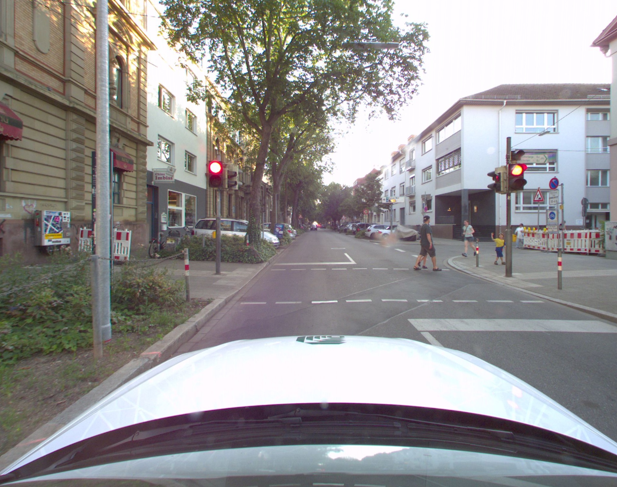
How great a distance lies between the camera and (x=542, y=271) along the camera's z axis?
342 inches

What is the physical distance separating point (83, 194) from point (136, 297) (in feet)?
25.7

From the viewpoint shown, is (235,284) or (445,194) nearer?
(235,284)

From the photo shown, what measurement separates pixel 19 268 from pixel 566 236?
61.8ft

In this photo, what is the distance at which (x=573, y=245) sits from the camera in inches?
525

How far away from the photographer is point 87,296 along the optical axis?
12.9 feet

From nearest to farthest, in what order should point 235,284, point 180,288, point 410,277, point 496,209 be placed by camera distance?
point 180,288, point 235,284, point 410,277, point 496,209

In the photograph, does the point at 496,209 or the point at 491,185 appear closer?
the point at 491,185

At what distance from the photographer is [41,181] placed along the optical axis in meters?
9.02

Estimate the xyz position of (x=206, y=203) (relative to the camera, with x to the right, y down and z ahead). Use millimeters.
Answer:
(-7829, -3087, 22875)

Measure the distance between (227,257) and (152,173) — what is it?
7620 mm

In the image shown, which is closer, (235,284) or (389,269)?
(235,284)

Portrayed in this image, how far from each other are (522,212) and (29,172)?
2798 cm

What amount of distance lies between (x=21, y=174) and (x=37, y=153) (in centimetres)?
90

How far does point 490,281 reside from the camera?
7.89m

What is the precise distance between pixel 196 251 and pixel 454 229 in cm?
2093

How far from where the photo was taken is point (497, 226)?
22113 millimetres

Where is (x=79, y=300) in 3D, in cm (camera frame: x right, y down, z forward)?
(-288, 70, 385)

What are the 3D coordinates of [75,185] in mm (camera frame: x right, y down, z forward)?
(-7842, -1954, 10066)

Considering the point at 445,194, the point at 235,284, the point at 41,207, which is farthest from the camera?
the point at 445,194

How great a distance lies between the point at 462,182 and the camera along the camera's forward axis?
2243cm

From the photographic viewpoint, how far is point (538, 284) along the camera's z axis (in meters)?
7.23

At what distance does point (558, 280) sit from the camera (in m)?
6.65
